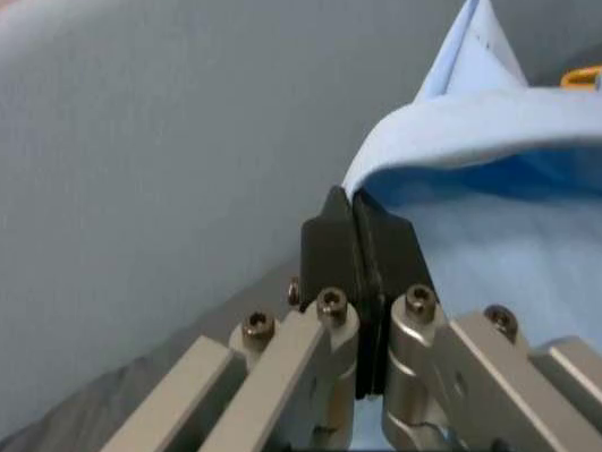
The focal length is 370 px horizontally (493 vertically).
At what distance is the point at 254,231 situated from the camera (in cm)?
56.1

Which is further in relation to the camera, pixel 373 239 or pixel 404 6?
pixel 404 6

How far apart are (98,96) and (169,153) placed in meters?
0.096

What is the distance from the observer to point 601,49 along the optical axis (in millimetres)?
643

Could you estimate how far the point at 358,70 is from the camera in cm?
53.8

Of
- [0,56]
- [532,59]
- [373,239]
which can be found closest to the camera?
[373,239]

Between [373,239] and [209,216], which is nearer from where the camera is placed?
[373,239]

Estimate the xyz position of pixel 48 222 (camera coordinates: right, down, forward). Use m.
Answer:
(-0.322, -0.003, 0.476)

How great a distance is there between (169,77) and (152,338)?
0.287 m

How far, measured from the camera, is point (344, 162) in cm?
57.3

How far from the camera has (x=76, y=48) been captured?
0.436 m

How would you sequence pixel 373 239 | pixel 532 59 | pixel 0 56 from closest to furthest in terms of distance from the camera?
pixel 373 239 → pixel 0 56 → pixel 532 59

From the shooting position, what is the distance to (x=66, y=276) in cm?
50.0

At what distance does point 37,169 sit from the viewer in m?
0.456

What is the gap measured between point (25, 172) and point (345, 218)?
483mm

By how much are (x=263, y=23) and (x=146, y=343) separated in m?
0.386

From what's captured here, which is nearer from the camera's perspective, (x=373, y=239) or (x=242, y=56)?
(x=373, y=239)

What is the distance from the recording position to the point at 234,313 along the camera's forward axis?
1.701ft

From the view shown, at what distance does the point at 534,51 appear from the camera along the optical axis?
629 mm

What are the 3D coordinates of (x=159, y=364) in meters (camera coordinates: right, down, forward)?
(-0.183, 0.134, 0.485)

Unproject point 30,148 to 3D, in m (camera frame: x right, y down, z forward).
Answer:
(-0.326, -0.070, 0.448)

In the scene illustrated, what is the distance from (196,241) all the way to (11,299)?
0.236 meters

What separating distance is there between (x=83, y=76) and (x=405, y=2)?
439 millimetres
